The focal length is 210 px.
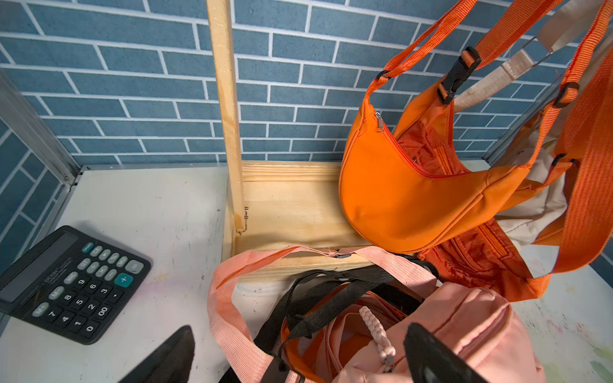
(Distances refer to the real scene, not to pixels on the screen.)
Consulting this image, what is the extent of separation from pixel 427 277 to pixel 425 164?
187 mm

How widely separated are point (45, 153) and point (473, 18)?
2.772 ft

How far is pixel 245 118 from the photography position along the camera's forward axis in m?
0.470

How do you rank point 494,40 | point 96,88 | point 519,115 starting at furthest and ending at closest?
point 519,115, point 96,88, point 494,40

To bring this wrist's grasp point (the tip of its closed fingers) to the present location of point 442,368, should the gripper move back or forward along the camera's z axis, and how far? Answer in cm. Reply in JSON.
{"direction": "back", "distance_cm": 2.3}

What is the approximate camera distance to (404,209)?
35.8cm

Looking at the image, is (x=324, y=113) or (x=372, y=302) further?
(x=324, y=113)

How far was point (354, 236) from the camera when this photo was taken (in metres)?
0.439

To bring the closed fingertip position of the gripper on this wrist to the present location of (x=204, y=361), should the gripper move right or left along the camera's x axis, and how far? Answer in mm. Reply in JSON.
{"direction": "left", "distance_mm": 128}

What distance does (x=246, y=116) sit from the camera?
1.533 ft

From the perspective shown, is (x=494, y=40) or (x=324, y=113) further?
(x=324, y=113)

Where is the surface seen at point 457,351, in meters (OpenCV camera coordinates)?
(0.154, 0.133, 0.208)

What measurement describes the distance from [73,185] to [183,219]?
0.816ft

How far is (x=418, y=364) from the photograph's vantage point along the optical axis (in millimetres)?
84

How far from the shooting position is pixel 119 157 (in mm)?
484

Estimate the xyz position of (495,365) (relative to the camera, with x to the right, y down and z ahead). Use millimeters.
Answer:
(180, 137, 196)

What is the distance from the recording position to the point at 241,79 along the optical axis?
41.2 centimetres

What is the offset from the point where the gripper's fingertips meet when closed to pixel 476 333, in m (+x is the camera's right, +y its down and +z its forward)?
(0.179, 0.071, 0.122)

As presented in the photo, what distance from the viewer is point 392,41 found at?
412 mm

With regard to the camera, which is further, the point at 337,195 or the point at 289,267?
the point at 337,195

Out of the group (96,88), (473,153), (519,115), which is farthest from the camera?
(473,153)

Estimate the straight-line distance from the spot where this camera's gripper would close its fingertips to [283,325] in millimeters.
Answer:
230

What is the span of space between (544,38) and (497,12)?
181mm

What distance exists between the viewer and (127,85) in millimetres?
387

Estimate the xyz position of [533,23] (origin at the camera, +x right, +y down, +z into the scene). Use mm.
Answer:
(272, -199, 252)

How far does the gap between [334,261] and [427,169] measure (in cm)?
23.1

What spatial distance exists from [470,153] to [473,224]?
0.567 meters
